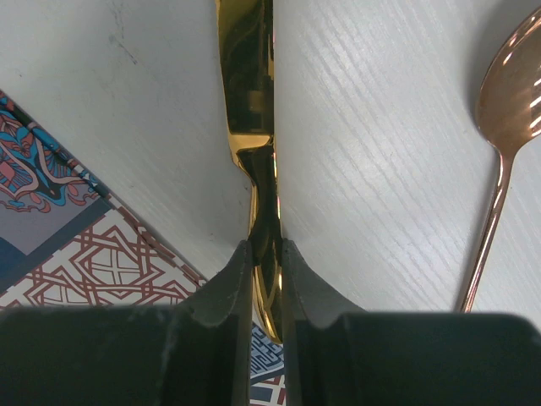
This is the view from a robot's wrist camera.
Input: What's the camera-distance offset of the surface at <516, 178> beyond the surface at <391, 48> in mm? Use a full sentence.
Output: With the surface at <391, 48> set to zero depth, the surface at <516, 178> sits at 22 mm.
Input: Which is the more faraway one, the surface at <513, 244> or the surface at <29, 30>? Use a full sentence.
Output: Checking the surface at <513, 244> against the surface at <29, 30>, the farther from the camera turns out to be the surface at <513, 244>.
Input: What is the distance between the camera and the surface at <193, 139> in mm? Use a full sentence.
Output: The surface at <193, 139> appears at a camera distance of 129 mm.
Input: the surface at <236, 216> or the surface at <462, 35> nearer to camera
Use a full sentence.
Output: Measured from the camera, the closer of the surface at <236, 216> and the surface at <462, 35> is the surface at <462, 35>.
Input: how far between the surface at <513, 244> and the surface at <516, 178>
Answer in mm. Use a full sentence.
Output: Between the surface at <513, 244> and the surface at <516, 178>, the distance is 34 mm.
